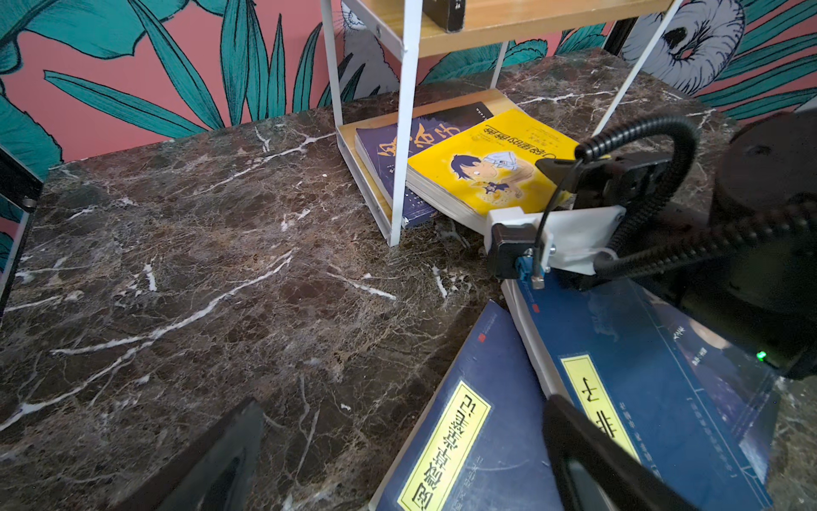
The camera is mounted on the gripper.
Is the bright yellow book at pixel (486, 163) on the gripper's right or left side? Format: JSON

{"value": "right"}

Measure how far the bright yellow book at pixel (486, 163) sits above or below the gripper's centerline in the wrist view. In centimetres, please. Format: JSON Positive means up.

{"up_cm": 2.0}

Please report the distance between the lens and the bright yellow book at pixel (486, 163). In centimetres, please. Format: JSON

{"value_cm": 33.1}

